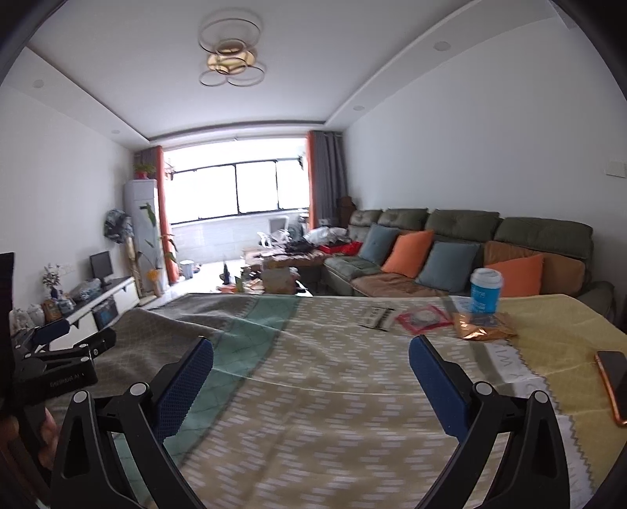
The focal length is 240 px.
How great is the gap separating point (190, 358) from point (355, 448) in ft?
0.49

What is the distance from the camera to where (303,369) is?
268 mm

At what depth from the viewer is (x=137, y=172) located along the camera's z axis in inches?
108.85

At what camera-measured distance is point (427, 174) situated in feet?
6.54

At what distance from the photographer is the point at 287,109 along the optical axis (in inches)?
109.16

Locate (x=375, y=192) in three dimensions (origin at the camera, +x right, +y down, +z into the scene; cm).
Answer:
(87.0, -103.6, 302.0)

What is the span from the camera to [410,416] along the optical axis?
174 millimetres

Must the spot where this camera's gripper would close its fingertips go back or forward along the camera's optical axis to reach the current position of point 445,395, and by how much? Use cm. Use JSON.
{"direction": "back", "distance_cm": 6.2}

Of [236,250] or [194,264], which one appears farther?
[236,250]

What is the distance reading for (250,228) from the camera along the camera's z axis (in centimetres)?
483.6

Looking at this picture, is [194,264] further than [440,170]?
Yes

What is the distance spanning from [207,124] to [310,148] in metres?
1.68

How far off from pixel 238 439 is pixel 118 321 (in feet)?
1.15

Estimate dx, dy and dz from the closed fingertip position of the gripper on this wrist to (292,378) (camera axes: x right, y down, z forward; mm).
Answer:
(-20, 85, 120)

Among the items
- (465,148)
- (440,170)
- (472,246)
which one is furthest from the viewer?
(440,170)

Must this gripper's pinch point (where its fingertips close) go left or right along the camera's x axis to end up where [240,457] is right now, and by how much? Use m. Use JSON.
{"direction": "left", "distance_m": 0.056}

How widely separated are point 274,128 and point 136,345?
3771 millimetres

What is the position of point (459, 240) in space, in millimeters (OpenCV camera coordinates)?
(1054, -205, 1452)

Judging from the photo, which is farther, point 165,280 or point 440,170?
point 165,280

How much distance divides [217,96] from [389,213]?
2368mm

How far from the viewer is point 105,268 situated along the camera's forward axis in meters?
2.06

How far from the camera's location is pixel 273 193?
498.8 centimetres

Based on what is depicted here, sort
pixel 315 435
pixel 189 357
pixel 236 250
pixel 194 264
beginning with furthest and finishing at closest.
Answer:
1. pixel 236 250
2. pixel 194 264
3. pixel 315 435
4. pixel 189 357

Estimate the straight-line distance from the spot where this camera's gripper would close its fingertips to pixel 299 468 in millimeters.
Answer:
114

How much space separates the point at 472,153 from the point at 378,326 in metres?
1.86

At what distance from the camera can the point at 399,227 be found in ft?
7.08

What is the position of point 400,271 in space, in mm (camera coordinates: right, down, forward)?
(699, 11, 1769)
